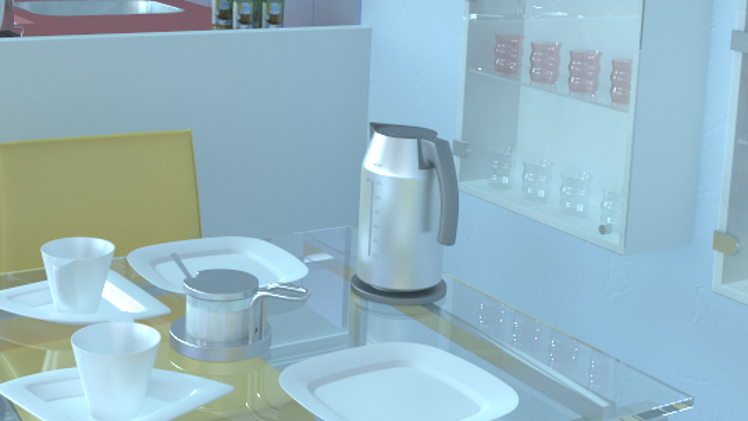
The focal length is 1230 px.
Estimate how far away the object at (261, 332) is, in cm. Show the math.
Edges: (170, 344), (308, 295)
Physical span: about 17.5 cm
Span in pixels = sqrt((308 - 170)^2 + (344 - 295)^2) = 146 px
Depth = focal length * physical span / span in pixels = 1230 * 17.5 / 146 = 147.4 cm
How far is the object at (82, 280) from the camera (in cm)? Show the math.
Edges: (77, 237), (77, 313)
Physical span: about 9.7 cm
Span in pixels = 313 - 237 = 76 px
Depth = focal length * physical span / span in pixels = 1230 * 9.7 / 76 = 157.0 cm
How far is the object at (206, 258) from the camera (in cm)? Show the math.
Edges: (135, 270), (296, 258)
Physical span: about 22.5 cm
Span in pixels = sqrt((296 - 135)^2 + (270 - 258)^2) = 161 px
Depth = focal length * physical span / span in pixels = 1230 * 22.5 / 161 = 171.9 cm
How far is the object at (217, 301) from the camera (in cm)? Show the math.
Edges: (184, 288), (259, 288)
Physical span: about 8.9 cm
Span in pixels = 259 - 184 = 75 px
Depth = focal length * physical span / span in pixels = 1230 * 8.9 / 75 = 146.0 cm
